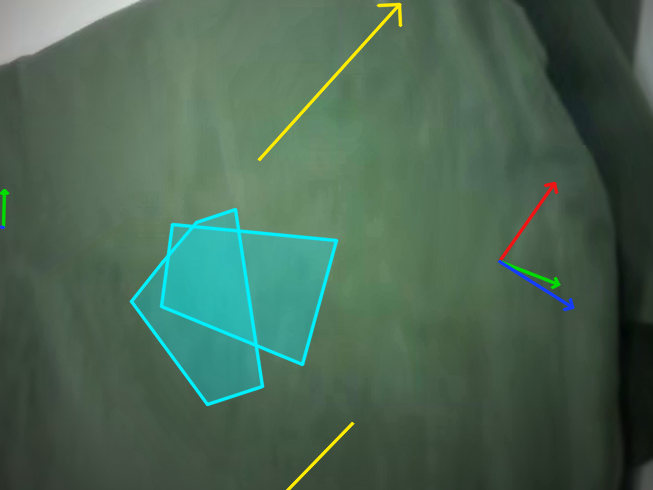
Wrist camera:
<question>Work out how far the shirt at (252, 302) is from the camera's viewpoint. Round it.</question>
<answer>Approximately 30cm</answer>
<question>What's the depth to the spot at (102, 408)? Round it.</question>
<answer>Approximately 33cm</answer>
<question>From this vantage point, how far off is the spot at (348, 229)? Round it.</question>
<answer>Approximately 28cm</answer>
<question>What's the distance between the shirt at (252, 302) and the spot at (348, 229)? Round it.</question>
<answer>Approximately 4cm</answer>
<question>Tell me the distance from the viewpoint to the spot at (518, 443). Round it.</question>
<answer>Approximately 23cm</answer>
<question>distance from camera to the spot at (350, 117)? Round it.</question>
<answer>Approximately 29cm</answer>
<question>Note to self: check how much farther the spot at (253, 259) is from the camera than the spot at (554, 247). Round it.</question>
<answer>Approximately 6cm</answer>
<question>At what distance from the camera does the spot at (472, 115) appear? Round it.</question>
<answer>Approximately 26cm</answer>
